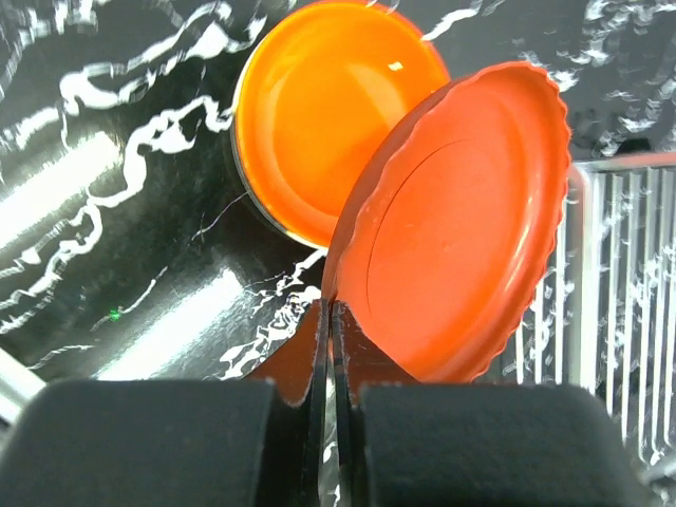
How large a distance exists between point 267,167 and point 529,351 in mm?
300

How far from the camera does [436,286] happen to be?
207mm

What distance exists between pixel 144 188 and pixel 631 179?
448mm

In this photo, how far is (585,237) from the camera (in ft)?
0.845

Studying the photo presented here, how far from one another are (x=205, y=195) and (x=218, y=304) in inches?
2.71

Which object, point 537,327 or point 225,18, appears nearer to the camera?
point 225,18

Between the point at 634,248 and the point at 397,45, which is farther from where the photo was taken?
the point at 634,248

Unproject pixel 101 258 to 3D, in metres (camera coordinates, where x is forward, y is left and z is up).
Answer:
(0.232, 0.135, 0.000)

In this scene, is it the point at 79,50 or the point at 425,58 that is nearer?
the point at 79,50

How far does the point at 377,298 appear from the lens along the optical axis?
18.0 centimetres

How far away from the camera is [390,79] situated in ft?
0.884

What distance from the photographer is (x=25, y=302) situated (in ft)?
0.723

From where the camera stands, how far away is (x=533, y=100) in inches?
7.39

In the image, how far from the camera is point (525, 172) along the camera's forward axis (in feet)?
0.709

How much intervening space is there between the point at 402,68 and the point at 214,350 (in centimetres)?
22.0

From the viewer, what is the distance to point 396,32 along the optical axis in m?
0.254

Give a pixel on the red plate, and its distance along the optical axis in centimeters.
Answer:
(455, 222), 19.8 centimeters

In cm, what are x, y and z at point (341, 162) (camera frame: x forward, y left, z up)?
(26.7, -0.1, 6.2)
